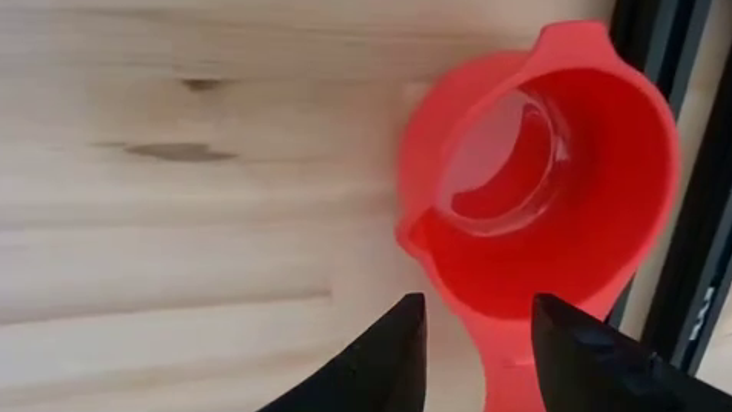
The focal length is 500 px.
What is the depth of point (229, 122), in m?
0.140
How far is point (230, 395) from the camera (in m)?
0.178
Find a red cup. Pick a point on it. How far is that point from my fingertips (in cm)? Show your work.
Where the fingertips would meet: at (487, 311), depth ≈ 10.9 cm
Red cup: at (539, 174), depth ≈ 17.4 cm
Ahead = object depth - fingertip depth = 17.4 - 10.9 = 6.5 cm
Right of the fingertips ≈ 2.5 cm
Down from the fingertips ≈ -3.7 cm
Distance = √(ahead² + right² + down²) = √(6.5² + 2.5² + (-3.7)²) = 7.9 cm
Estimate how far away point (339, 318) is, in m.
0.179
